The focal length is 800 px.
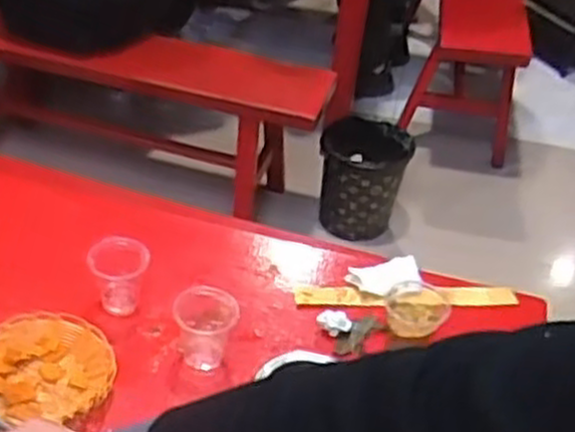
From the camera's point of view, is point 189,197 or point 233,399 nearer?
point 233,399

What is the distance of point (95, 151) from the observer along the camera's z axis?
84.21 inches

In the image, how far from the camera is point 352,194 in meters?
1.98

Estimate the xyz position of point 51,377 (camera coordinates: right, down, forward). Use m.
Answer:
(-0.242, 0.165, 0.790)

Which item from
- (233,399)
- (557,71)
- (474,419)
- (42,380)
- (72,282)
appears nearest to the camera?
(474,419)

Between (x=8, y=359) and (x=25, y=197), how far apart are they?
0.30m

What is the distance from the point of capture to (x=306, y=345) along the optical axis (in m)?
0.89

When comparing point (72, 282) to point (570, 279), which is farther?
point (570, 279)

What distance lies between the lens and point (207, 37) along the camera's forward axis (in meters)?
2.43

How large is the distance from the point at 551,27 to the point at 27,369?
7.582 feet

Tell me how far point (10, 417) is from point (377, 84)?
1946mm

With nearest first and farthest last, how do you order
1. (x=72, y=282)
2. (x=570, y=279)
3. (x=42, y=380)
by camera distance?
1. (x=42, y=380)
2. (x=72, y=282)
3. (x=570, y=279)

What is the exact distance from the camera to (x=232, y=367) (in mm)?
843

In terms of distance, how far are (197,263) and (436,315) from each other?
0.29m

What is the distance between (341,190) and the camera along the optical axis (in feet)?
6.47

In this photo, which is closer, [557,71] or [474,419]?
[474,419]

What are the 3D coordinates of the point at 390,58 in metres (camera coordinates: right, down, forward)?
(0.308, -0.475, 2.570)

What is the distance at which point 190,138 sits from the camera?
2.39 m

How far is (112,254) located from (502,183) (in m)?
1.64

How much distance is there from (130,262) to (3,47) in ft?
4.17

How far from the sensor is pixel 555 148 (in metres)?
2.46

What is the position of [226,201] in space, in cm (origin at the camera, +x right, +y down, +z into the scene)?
(-17.4, -3.9, 224.5)

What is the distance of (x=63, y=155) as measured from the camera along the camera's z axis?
7.098 feet
